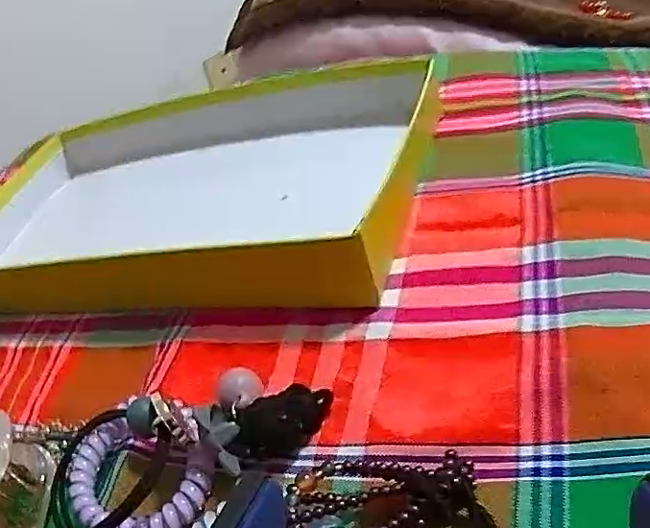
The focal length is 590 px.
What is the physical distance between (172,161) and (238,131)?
0.157 feet

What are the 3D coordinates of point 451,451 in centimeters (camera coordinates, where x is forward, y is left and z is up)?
(14.4, -3.2, -4.8)

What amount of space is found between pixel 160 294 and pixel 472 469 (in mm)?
146

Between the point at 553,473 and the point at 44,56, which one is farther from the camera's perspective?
the point at 44,56

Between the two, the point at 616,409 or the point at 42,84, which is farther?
the point at 42,84

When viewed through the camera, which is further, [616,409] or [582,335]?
[582,335]

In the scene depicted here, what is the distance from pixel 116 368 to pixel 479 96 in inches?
9.11

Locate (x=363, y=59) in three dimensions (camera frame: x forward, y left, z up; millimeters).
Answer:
(509, -28, 184)

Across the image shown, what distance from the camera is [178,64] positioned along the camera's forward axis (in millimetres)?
1216

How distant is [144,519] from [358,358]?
86mm

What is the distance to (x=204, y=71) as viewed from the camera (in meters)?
1.275

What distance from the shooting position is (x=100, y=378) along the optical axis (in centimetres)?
22.6

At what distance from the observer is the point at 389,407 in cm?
17.2

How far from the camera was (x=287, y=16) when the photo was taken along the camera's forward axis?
56.0cm

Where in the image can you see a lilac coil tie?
[141,494]

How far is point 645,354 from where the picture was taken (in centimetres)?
15.5

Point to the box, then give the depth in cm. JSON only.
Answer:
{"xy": [170, 274], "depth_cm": 22.4}

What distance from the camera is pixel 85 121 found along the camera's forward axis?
1.078 m

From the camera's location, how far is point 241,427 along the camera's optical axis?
16.8 centimetres
